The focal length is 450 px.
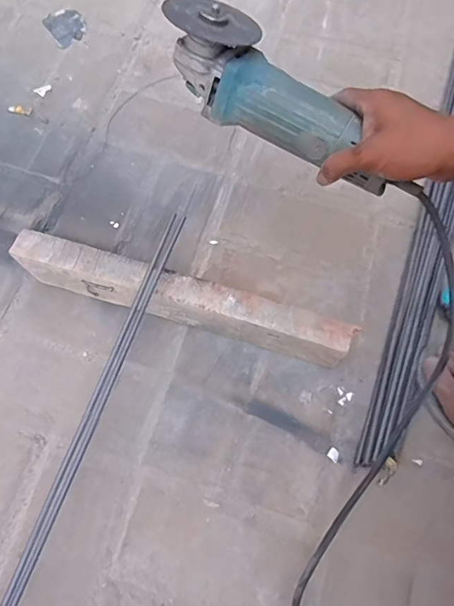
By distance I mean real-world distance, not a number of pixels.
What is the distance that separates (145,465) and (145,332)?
0.16 metres

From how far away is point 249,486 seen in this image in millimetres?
510

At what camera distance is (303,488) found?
51.7 cm

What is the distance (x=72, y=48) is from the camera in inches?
28.16

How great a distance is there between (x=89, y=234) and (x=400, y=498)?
50.4cm

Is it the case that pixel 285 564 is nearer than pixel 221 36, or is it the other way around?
pixel 221 36

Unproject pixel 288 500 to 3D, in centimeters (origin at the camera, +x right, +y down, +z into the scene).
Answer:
(6.6, 22.0, 51.0)

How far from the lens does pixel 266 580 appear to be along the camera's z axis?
0.48 metres

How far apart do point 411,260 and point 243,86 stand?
32.0 centimetres

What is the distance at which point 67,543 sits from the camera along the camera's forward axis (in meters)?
0.46

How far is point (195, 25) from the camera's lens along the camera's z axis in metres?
0.41

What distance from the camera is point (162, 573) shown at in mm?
469

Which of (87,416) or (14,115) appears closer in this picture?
(87,416)

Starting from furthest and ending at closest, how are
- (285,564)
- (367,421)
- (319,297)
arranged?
(319,297)
(367,421)
(285,564)

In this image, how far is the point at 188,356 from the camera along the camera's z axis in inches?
21.89

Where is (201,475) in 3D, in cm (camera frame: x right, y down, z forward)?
(-3.0, 19.4, 50.7)

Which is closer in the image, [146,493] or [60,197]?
[146,493]

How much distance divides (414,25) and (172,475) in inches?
34.27

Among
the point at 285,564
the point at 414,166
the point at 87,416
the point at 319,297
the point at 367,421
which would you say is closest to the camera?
the point at 414,166

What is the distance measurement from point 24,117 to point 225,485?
0.59 meters

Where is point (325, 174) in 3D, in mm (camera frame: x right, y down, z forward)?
(93, -124, 442)

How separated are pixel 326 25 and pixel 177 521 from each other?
0.85 m

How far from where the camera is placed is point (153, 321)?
1.868 feet
